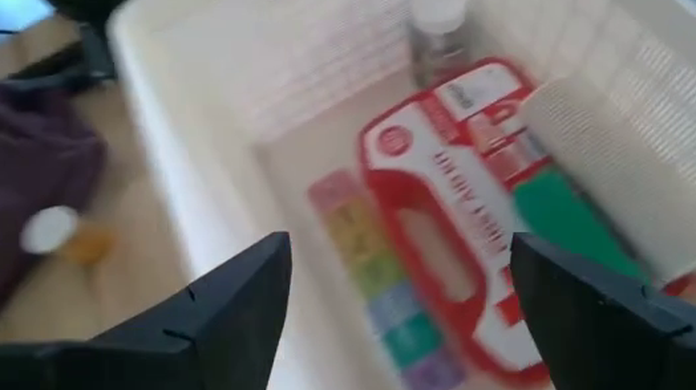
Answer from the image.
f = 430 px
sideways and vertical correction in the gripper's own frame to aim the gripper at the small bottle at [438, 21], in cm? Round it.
Right 5 cm, up 5 cm.

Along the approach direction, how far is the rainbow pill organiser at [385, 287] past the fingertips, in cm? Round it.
23 cm.

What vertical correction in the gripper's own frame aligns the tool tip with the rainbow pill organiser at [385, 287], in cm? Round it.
Down 18 cm.

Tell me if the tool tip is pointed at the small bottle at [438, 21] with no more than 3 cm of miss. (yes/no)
No.

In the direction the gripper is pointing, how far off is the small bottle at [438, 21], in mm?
326 mm.

